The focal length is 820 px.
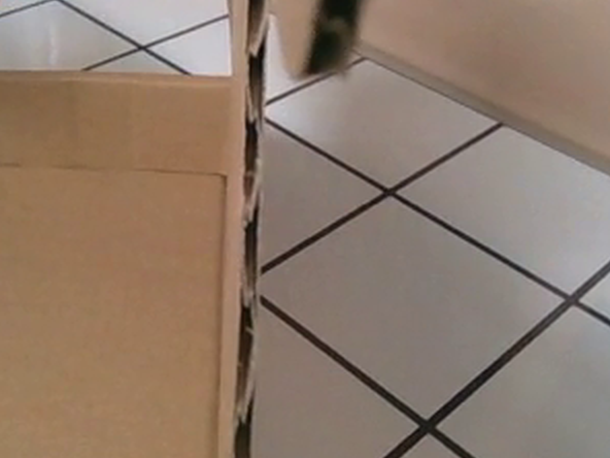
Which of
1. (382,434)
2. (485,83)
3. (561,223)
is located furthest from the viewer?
(485,83)

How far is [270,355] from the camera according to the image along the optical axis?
319 mm

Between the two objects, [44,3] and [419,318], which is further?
[44,3]

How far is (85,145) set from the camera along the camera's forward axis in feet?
1.241

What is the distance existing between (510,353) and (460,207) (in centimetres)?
9.5

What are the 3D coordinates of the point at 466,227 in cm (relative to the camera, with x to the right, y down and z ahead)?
(7.5, 0.0, 39.3)

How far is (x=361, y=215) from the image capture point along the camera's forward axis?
0.393 meters

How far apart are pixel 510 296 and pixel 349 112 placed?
0.155m

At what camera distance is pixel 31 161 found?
1.248 ft

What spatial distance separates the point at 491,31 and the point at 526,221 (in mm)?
147

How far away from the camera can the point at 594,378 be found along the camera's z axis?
1.072 feet

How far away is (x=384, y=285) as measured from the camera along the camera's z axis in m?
0.357

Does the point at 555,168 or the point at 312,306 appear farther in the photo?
the point at 555,168

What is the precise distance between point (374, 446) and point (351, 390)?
2.6cm

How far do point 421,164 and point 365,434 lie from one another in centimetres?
17.8

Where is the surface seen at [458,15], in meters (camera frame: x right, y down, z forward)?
(0.091, -0.128, 0.507)

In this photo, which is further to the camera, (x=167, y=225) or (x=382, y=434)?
(x=167, y=225)

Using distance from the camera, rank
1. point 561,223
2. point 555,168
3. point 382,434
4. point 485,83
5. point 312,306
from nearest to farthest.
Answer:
point 382,434 < point 312,306 < point 561,223 < point 555,168 < point 485,83

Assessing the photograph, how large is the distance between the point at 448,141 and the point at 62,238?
0.214 m

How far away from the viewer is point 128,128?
37.5 centimetres

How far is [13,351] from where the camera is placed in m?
0.296

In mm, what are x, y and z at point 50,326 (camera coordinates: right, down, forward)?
(-99, 38, 307)

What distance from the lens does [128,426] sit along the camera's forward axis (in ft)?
0.913
